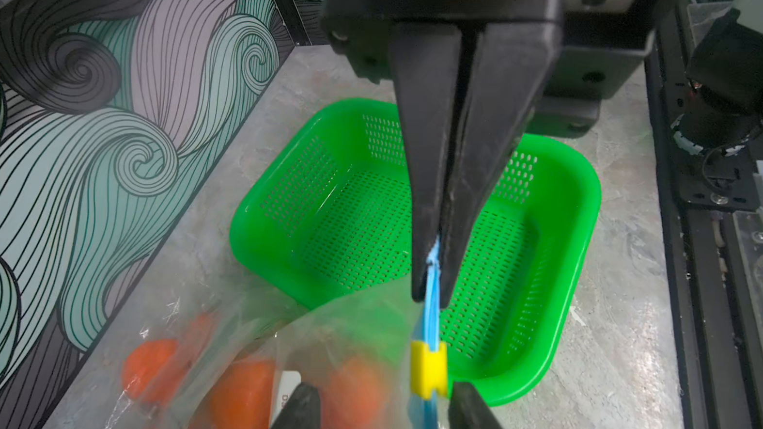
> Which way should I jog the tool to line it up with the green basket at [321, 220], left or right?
The green basket at [321, 220]? left.
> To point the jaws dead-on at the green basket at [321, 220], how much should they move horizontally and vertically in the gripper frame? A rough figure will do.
You'd move 9 centimeters to the left and 15 centimeters down.
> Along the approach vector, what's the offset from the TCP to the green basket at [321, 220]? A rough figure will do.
37 centimeters along the approach axis.
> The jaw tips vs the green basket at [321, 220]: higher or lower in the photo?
The jaw tips are lower in the photo.
